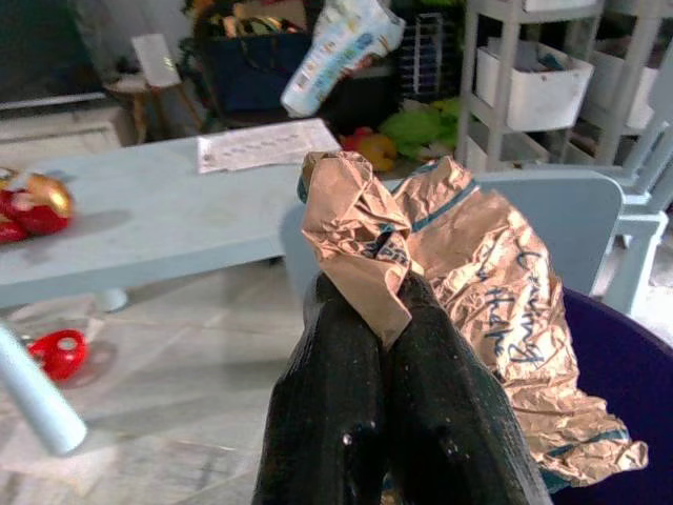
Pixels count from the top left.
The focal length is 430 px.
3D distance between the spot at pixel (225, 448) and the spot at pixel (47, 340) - 57.5 centimeters
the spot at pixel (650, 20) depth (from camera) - 108.1 centimeters
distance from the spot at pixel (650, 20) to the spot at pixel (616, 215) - 94.8 centimeters
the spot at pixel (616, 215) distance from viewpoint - 47.5 centimeters
